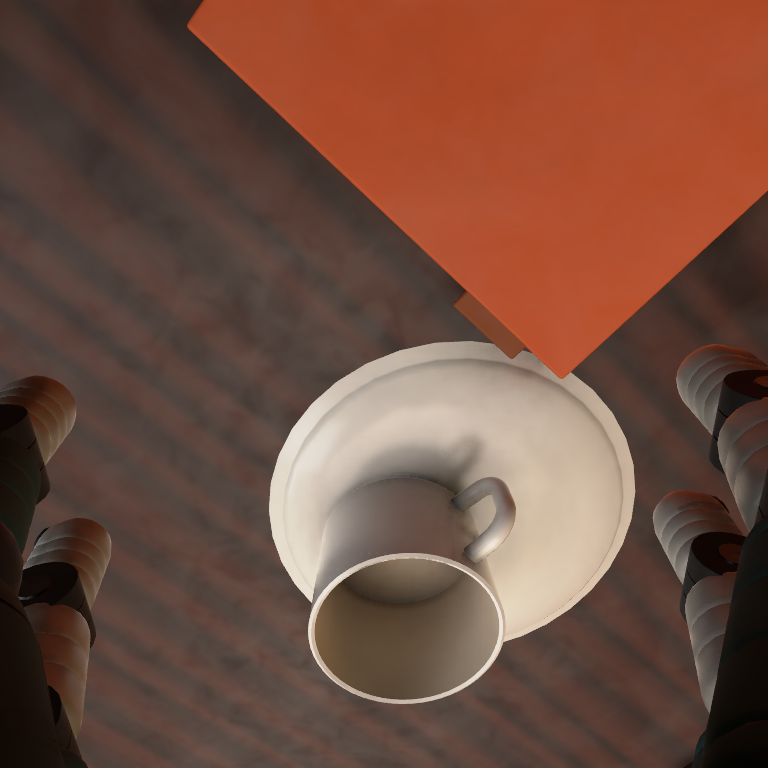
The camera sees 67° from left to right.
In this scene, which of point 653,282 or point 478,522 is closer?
point 653,282

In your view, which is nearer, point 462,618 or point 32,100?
point 32,100

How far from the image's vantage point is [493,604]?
33.5cm

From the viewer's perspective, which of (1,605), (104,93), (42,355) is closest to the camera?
(1,605)

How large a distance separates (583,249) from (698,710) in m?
0.426

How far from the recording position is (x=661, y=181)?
0.995ft

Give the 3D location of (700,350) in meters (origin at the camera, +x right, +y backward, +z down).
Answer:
(0.068, -0.124, -0.007)

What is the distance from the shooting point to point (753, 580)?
0.207 feet

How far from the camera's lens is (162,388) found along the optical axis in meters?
0.371

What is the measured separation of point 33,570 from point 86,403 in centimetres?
28.1

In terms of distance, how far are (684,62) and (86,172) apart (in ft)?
1.038

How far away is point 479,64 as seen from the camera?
281 mm

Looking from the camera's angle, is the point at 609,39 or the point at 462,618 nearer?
the point at 609,39

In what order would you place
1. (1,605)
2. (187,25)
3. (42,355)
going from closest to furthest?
(1,605) → (187,25) → (42,355)

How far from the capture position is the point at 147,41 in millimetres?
298

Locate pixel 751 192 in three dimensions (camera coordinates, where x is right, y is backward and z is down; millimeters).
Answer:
(194, -307, -101)

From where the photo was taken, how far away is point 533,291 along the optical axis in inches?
12.75

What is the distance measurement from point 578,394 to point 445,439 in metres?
0.092

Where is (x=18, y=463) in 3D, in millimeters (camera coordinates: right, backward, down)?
(-60, -95, 13)

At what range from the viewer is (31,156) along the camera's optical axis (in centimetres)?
31.8

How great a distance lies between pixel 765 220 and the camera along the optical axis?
0.340 m

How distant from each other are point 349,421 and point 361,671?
0.152 metres

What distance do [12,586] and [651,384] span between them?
377 millimetres
